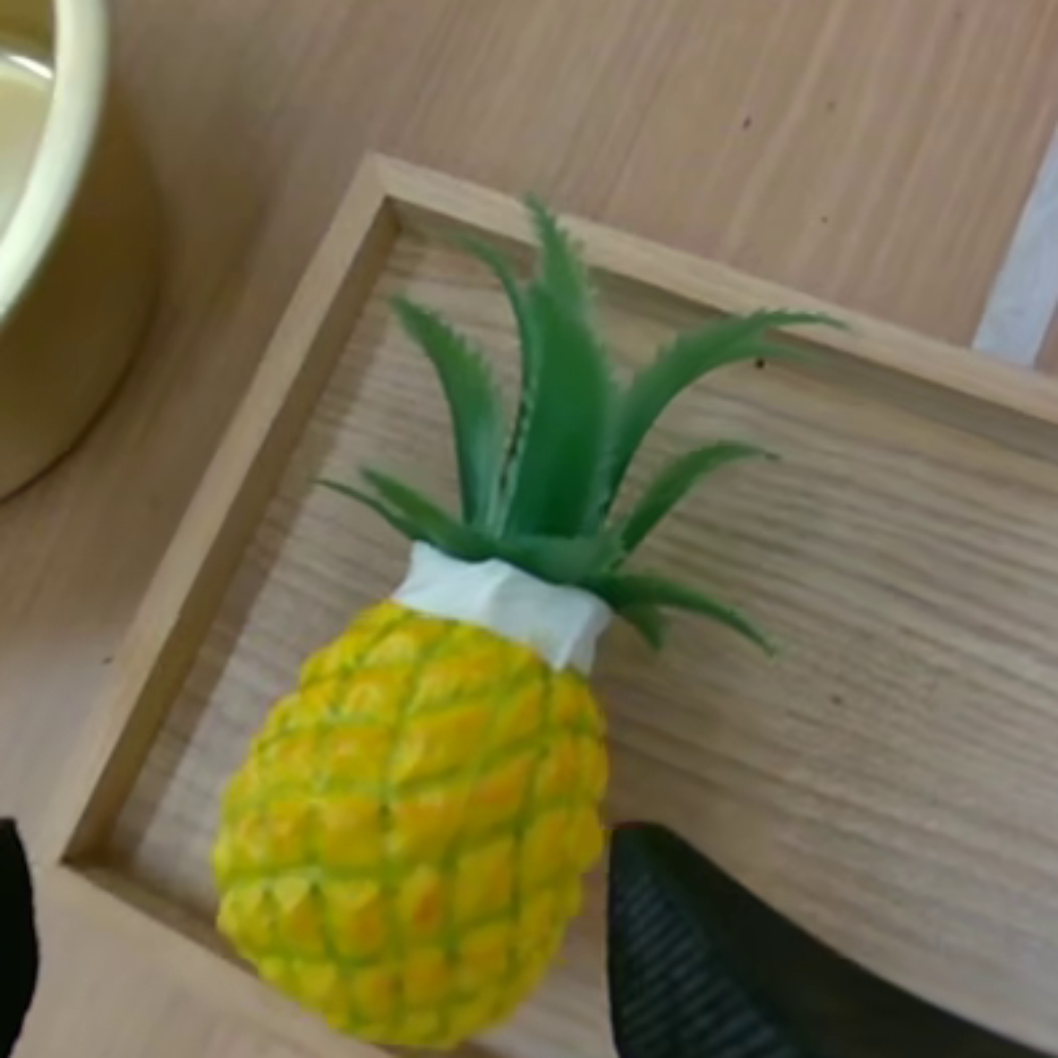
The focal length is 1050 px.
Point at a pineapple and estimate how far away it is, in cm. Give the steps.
Location: (409, 841)
Edges: (366, 1037), (617, 380)
Apparent size = sqrt((617 - 366)^2 + (1037 - 380)^2) = 703 px
Real size ≈ 10.1 cm
Depth = focal length * real size / apparent size = 1050 * 10.1 / 703 = 15.1 cm
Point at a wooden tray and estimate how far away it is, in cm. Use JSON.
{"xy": [1005, 766], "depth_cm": 18.3}
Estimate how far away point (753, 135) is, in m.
0.219
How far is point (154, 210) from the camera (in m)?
0.232
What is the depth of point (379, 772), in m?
0.143
